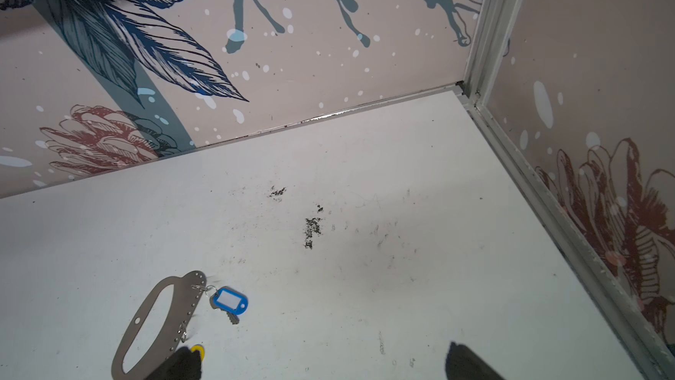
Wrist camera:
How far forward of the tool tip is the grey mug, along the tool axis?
There isn't a grey mug in this view.
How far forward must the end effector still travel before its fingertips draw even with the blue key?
18.6 cm
